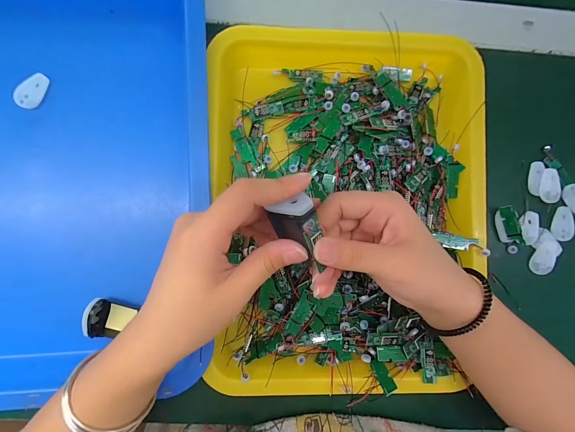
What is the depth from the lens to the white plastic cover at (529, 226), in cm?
28.7
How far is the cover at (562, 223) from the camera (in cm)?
29.2
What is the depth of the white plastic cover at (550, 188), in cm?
28.9
